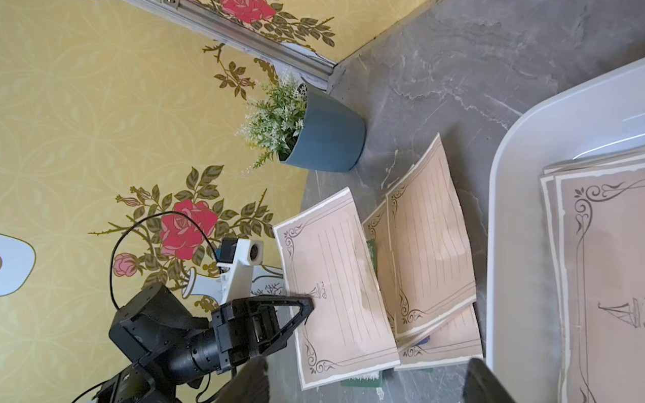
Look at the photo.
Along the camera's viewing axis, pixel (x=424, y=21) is 51.2 cm out.
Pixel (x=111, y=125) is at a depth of 70.1 cm.
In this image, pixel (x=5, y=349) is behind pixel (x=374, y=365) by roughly 31.0 cm.
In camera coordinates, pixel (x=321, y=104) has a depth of 55.0 cm.
